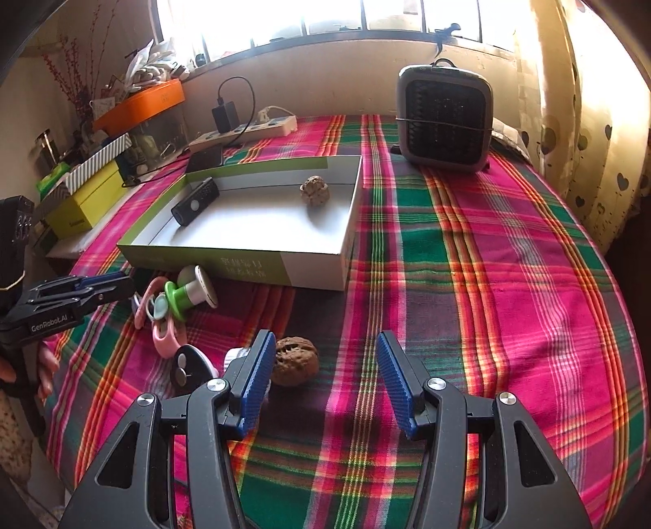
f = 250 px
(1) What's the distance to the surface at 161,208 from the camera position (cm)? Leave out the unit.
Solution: 26.1
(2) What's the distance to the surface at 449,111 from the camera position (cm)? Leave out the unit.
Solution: 21.1
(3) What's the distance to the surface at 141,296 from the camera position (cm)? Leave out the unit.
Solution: 19.7
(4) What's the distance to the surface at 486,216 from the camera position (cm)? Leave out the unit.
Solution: 20.6
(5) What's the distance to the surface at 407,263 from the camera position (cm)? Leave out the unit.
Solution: 18.0
